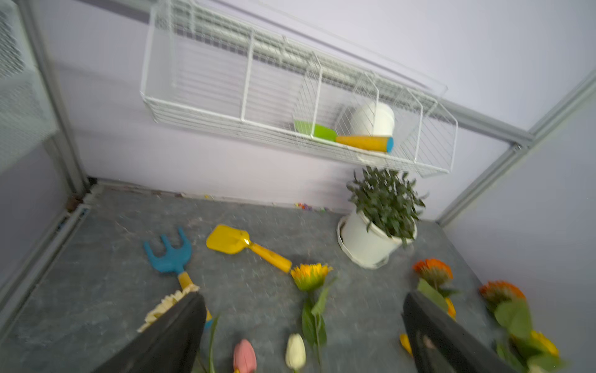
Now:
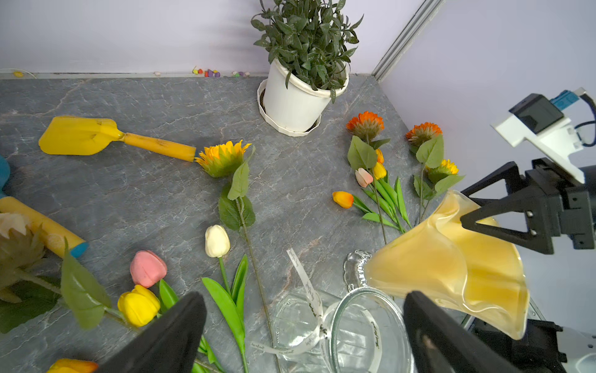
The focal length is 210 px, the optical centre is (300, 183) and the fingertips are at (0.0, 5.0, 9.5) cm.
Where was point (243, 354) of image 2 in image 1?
out of view
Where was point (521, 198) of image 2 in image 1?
out of view
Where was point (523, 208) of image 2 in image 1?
out of view
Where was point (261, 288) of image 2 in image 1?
out of view
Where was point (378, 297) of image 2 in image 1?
out of view
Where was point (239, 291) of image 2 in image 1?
out of view
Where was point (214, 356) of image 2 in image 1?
out of view
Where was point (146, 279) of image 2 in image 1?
[243, 367]
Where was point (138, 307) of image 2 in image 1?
out of view
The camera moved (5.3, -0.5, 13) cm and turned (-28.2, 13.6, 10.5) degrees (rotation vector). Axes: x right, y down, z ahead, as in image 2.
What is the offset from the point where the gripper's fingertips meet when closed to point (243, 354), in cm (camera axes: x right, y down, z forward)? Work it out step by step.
Match in image 1: out of view, so can't triangulate
Estimated depth ~ 28.9 cm
Right of the camera ~ -7.8 cm
Down from the camera ~ 22.0 cm
Offset = (right, down, depth) - fingertips = (-7.8, 22.0, 28.9) - (0.0, 5.0, 9.5) = (-7.8, 17.0, 19.4) cm
Between the fingers? no
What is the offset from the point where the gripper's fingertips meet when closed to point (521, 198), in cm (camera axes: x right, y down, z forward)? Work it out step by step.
Match in image 1: out of view, so can't triangulate
Estimated depth ~ 20.7 cm
Right of the camera ~ 22.0 cm
Down from the camera ~ 1.4 cm
Offset = (right, down, depth) - fingertips = (22.0, 1.4, 20.7) - (0.0, 5.0, 9.5) = (22.0, -3.6, 11.2) cm
Between the fingers? no
